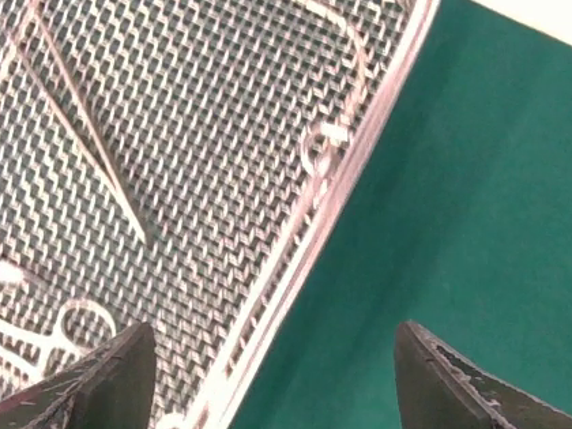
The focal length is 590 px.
What's the z-distance of point [371, 286] from the camera?
a. 0.119 m
b. 0.082 m
c. 0.247 m
d. 0.171 m
c.

Point [89, 262] is how far from the camera?
a. 0.266 m
b. 0.503 m
c. 0.141 m
d. 0.075 m
a.

Give me the range from the camera to point [559, 120].
a. 0.119 m
b. 0.059 m
c. 0.481 m
d. 0.239 m
d.

How far off is point [271, 222] from whoever took this picture?
a. 0.254 m
b. 0.076 m
c. 0.139 m
a.

How much distance separates the camera from point [199, 243]?
a. 0.486 m
b. 0.258 m
c. 0.915 m
d. 0.137 m
b.

Where along the depth axis is point [482, 38], counting from the camera?
a. 0.123 m
b. 0.245 m
c. 0.486 m
b.

Next, the distance between point [199, 243] and point [482, 38].
a. 0.287 m
b. 0.038 m
c. 0.146 m
d. 0.074 m
c.

Give the depth of point [561, 308] relative to the camera.
a. 1.014 m
b. 2.106 m
c. 0.489 m
d. 0.235 m
d.

